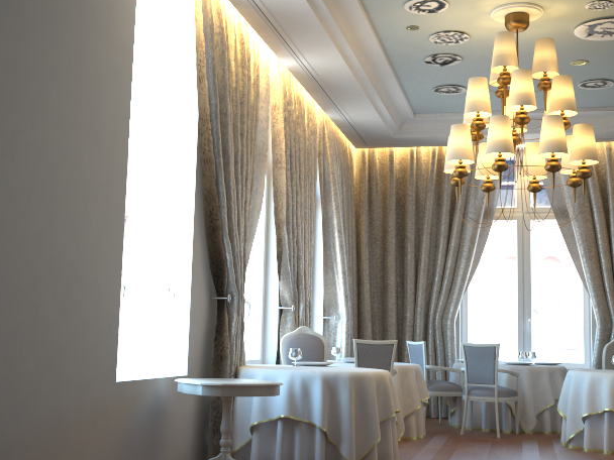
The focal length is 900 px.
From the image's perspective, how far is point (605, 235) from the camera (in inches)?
509

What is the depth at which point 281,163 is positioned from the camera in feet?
32.6

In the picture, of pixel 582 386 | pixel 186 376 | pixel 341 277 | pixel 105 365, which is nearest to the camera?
pixel 105 365

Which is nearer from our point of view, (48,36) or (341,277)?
(48,36)

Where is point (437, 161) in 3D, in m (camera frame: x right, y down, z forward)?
(2.01, -1.05, 13.85)

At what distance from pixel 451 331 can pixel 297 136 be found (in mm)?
4313

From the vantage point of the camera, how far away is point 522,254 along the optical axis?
537 inches

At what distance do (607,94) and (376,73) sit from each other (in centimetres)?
319

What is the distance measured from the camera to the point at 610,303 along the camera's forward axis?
12.7 metres

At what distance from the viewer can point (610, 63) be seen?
33.8 feet

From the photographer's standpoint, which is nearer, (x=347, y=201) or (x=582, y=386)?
(x=582, y=386)

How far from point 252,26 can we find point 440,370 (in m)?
6.60

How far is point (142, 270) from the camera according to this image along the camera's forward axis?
7707 millimetres

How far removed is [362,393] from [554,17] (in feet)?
13.8

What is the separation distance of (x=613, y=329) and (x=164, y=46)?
312 inches

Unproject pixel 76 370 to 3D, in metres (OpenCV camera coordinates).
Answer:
(-1.45, 0.89, 5.62)

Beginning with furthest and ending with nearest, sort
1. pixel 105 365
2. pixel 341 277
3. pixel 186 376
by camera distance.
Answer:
pixel 341 277
pixel 186 376
pixel 105 365

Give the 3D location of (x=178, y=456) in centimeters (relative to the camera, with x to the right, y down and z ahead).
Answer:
(-105, 184, 730)

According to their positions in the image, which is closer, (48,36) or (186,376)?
(48,36)

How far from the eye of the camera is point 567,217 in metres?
13.3

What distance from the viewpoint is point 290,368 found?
7.82 m

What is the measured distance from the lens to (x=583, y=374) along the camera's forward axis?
9849 millimetres

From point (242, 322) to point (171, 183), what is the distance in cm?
144
